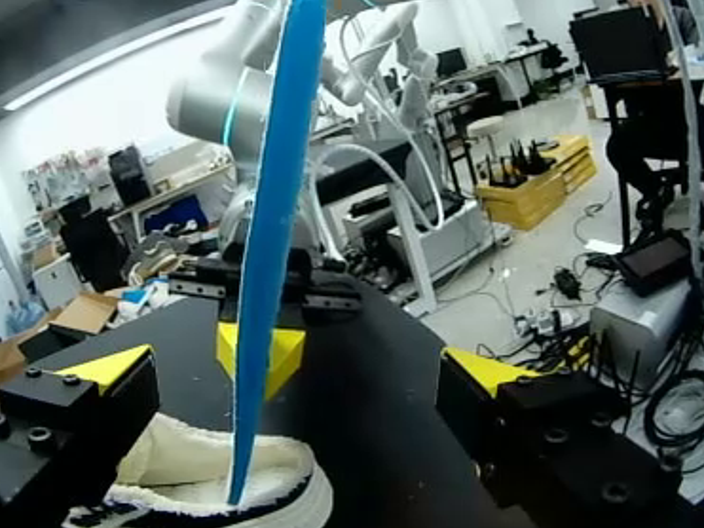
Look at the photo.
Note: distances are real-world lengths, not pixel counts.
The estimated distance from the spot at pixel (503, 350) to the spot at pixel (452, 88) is 1.74 metres.
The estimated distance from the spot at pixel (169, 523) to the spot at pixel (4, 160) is 5.37 metres.
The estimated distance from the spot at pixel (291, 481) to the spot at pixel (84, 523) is 0.15 metres.
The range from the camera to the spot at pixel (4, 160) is 3.40 metres.
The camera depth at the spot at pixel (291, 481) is 0.22 metres.
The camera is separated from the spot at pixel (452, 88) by 2.36 metres.
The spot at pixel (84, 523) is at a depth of 0.18 metres.
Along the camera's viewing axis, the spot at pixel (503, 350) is 1.39 metres out.
